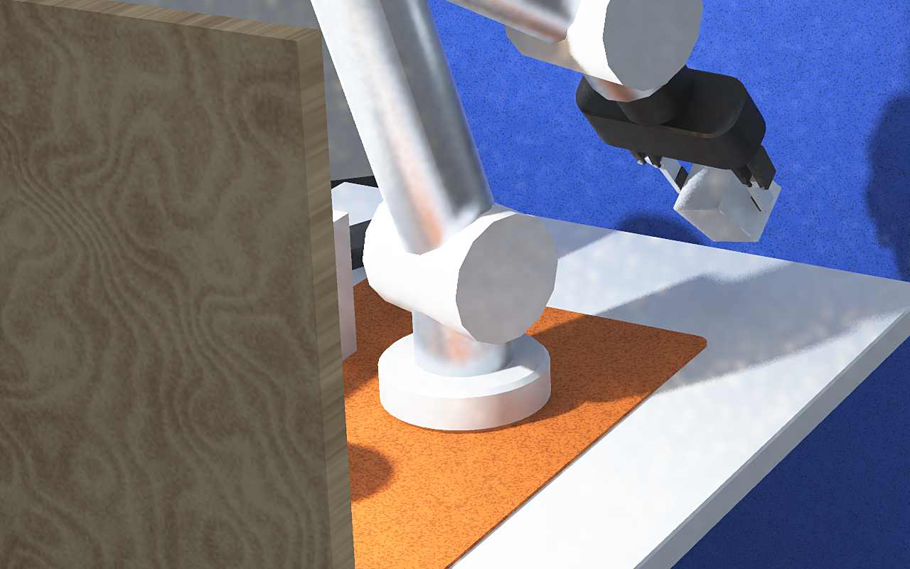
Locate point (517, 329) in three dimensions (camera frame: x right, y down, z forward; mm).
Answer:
(47, 34, 1793)

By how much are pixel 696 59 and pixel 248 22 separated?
111.0 centimetres

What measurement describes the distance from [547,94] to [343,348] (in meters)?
0.501

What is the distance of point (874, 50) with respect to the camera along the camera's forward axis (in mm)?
2130

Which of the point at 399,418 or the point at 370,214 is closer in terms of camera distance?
the point at 399,418

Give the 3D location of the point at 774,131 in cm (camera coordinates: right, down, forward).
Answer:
(29.6, -14.1, 221.2)

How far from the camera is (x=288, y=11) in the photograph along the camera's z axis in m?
4.802

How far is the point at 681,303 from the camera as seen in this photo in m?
2.016

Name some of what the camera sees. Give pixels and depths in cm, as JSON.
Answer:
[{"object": "cube", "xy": [721, 205], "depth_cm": 195.3}]

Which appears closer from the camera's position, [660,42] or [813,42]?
[660,42]

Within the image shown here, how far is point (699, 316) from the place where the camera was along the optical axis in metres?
1.988

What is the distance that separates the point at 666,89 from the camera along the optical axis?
1.813 metres

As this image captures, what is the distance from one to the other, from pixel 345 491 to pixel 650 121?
671 mm

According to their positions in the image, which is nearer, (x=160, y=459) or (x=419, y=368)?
(x=160, y=459)

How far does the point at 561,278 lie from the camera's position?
81.79 inches

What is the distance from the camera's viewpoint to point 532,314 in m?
1.799

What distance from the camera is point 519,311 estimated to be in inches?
70.43

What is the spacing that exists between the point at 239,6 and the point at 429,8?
313.2cm
